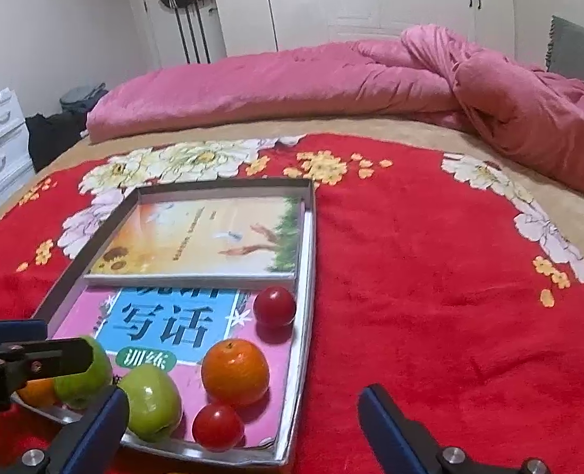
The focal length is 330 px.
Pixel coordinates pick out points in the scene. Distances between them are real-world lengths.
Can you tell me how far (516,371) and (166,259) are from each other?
31.0 cm

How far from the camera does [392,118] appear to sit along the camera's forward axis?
0.674 meters

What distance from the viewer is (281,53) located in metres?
1.082

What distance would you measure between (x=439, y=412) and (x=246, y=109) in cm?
66.3

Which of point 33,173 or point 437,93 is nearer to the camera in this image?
point 437,93

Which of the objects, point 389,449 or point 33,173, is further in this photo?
point 33,173

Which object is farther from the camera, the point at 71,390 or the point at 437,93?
the point at 437,93

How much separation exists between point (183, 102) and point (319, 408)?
0.722m

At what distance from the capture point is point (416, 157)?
43.8 centimetres

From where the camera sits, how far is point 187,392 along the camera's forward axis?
18.6 centimetres

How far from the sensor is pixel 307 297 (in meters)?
0.217

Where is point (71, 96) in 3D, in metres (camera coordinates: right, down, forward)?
(-1.462, -1.086, 1.760)

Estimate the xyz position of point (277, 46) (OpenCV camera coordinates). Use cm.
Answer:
(-5.5, -152.7, 227.4)

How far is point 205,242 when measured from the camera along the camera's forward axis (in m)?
0.308

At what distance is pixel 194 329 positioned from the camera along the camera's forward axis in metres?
0.230

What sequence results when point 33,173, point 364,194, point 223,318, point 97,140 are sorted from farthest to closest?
point 33,173 → point 97,140 → point 364,194 → point 223,318

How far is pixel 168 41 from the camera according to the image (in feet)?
8.997

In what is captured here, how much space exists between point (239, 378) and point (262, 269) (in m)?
0.113

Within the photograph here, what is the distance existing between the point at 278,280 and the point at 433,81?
652 millimetres

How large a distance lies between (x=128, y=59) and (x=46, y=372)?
3.324m

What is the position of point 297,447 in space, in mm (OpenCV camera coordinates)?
(6, 116, 155)

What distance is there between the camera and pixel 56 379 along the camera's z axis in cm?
15.7

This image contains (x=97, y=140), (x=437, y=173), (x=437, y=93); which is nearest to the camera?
(x=437, y=173)
